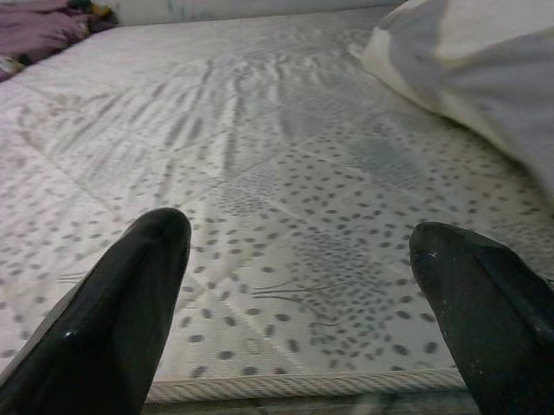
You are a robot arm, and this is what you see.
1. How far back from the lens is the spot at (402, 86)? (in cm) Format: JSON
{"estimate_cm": 53.4}
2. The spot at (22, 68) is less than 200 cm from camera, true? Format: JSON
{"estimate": true}
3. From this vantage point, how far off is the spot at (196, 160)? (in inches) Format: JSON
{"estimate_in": 16.0}
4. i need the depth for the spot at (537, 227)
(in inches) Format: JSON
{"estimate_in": 11.4}
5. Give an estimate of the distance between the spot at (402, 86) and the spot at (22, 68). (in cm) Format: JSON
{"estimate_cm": 87.2}
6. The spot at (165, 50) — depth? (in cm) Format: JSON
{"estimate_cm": 90.9}
